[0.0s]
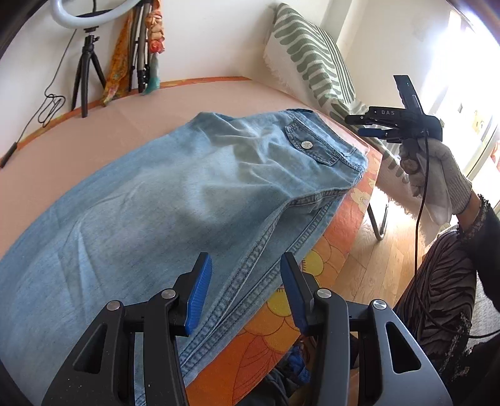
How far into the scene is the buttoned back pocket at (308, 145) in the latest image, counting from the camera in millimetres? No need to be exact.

334 millimeters

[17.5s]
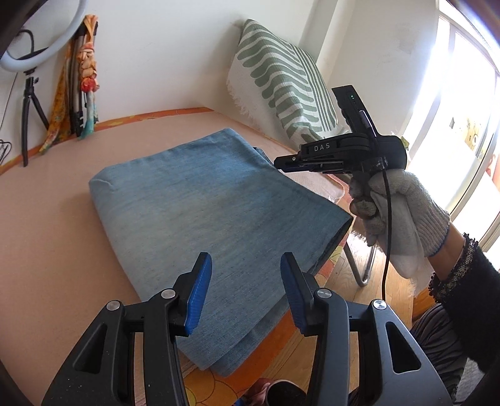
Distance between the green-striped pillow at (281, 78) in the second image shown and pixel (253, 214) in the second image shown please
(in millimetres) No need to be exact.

565 millimeters

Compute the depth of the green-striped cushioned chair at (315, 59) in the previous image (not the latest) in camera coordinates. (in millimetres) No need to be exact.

567 millimeters

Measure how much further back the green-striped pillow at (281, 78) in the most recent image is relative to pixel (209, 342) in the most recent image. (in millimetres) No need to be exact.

431 millimeters

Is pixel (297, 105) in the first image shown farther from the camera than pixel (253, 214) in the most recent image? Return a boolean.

true

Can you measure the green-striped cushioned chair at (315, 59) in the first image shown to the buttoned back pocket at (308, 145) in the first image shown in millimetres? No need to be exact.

548 millimeters

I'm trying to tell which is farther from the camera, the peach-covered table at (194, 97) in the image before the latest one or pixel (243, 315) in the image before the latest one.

the peach-covered table at (194, 97) in the image before the latest one

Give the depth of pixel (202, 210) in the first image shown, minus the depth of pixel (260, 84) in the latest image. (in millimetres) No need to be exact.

-400 millimeters

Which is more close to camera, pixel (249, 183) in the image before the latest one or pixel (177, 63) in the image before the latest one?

pixel (249, 183) in the image before the latest one

